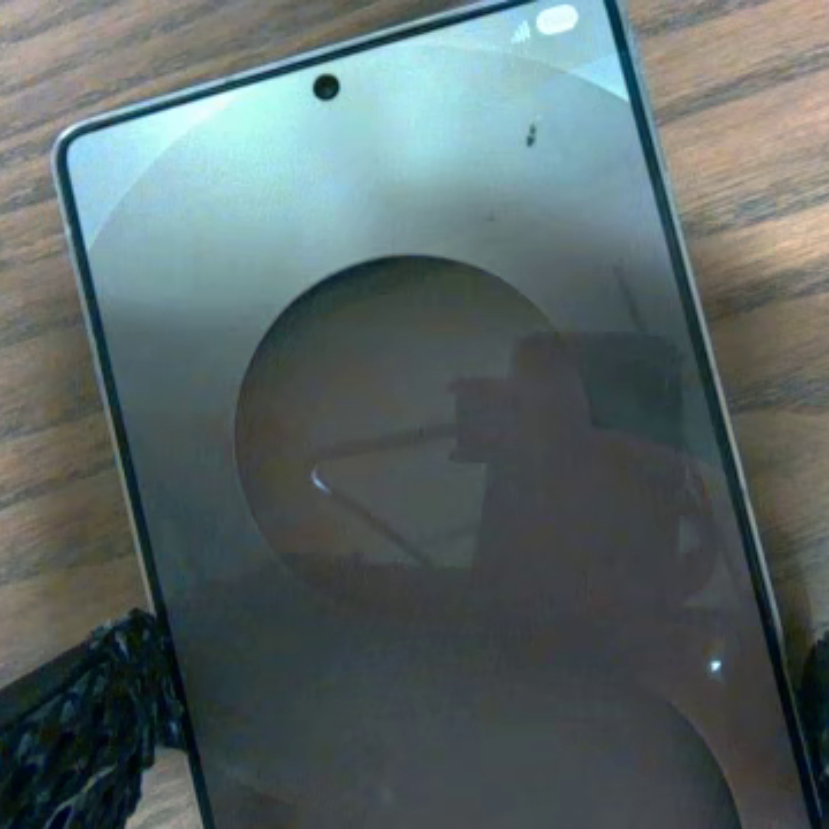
Looking through the wrist camera, do I go up or down to face the phone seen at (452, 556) head-on?
[a] up
[b] down
[a]
